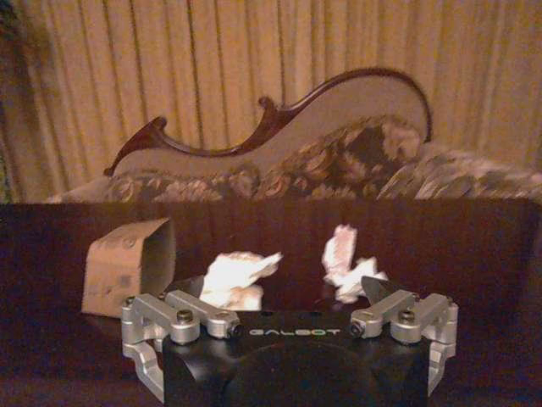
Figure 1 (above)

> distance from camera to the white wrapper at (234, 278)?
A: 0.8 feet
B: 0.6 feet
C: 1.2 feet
A
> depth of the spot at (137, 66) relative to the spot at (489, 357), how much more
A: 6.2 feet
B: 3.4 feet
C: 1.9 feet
A
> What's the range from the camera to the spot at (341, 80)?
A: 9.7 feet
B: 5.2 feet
B
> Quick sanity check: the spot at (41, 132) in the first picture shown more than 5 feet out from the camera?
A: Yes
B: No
A
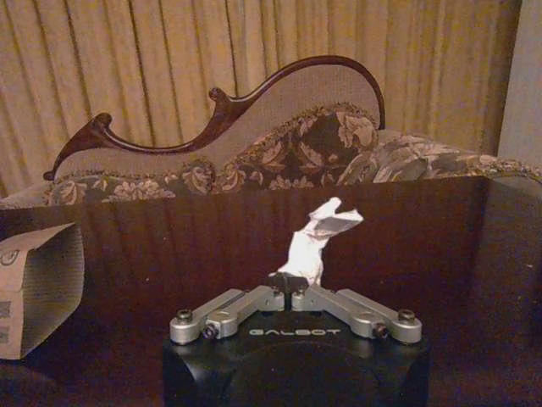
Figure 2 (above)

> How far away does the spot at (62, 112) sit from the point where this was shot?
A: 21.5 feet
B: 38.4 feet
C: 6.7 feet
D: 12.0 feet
C
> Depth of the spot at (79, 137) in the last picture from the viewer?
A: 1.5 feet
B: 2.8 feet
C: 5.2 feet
C
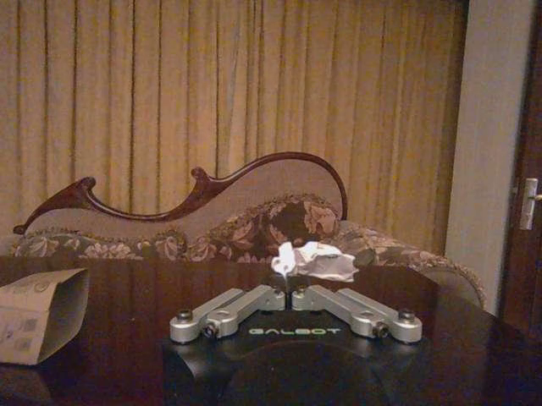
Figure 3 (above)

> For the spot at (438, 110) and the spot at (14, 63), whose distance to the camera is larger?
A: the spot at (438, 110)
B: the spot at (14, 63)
A
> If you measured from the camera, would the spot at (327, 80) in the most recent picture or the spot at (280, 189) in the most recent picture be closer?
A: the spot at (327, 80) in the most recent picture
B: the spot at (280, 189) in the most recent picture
B
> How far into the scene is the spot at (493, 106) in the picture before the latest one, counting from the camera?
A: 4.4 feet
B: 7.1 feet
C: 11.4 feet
B
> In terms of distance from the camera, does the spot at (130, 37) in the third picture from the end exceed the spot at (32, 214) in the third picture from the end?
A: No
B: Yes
B
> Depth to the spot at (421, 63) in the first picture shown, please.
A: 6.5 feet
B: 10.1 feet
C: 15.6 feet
A
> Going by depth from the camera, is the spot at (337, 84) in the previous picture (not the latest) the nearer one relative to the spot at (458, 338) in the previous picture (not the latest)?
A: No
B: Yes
A
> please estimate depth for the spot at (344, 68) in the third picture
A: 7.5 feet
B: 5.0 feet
A
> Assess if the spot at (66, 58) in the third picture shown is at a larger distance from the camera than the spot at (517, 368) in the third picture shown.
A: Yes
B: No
A
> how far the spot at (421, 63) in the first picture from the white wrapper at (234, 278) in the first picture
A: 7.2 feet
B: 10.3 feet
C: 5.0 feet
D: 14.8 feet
A
